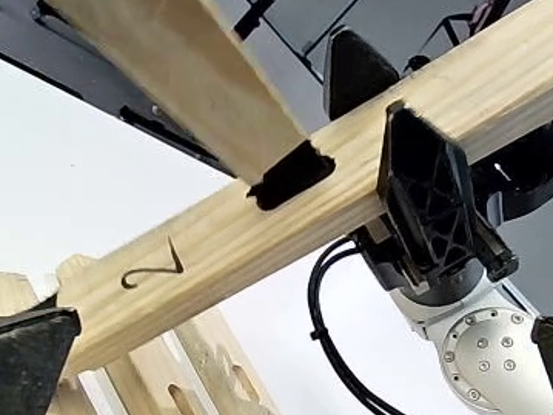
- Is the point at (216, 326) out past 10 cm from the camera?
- Yes
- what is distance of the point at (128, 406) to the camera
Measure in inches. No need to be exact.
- Depth: 10 in.
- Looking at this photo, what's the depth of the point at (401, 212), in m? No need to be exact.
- It's roughly 0.18 m from the lens.
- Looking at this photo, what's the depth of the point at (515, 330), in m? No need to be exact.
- About 0.27 m.
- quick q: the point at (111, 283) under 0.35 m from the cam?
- Yes
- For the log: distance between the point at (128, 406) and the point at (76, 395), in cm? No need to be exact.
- Estimated: 4 cm.
